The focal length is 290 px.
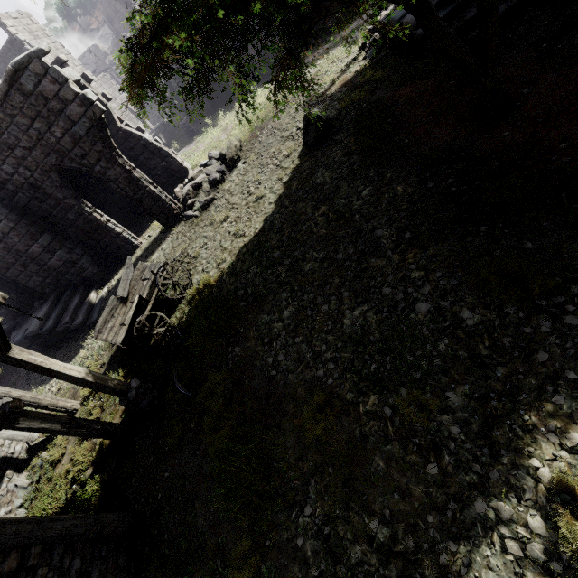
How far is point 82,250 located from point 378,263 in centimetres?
1389

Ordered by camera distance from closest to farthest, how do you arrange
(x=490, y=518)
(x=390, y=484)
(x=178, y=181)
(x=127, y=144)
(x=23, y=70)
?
(x=490, y=518) → (x=390, y=484) → (x=23, y=70) → (x=127, y=144) → (x=178, y=181)

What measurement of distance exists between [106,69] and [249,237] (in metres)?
59.5

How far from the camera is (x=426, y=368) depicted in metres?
4.74

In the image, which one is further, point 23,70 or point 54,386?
point 54,386

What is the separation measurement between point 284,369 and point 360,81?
38.6 feet

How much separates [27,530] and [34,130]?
12.1 meters

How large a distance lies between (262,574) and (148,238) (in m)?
13.5

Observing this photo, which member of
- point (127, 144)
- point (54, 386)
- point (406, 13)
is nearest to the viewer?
point (406, 13)

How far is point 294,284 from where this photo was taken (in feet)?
24.5

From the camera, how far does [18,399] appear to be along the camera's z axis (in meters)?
6.36

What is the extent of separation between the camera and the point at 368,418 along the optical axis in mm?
4820

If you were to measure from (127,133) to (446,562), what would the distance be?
1741cm

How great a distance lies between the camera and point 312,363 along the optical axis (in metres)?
5.99

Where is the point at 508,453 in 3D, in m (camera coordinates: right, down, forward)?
(2.81, 2.11, 3.70)

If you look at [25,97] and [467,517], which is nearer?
[467,517]

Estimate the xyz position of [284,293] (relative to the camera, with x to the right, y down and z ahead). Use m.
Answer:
(-0.13, 0.11, 7.53)

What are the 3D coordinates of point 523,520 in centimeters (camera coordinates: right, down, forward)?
(271, 268, 335)

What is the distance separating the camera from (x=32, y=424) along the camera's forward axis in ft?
21.2

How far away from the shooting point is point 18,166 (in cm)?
1109

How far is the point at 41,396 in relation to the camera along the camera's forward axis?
930 cm

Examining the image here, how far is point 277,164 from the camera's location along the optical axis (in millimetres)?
11367

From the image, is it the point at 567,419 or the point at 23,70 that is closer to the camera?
the point at 567,419
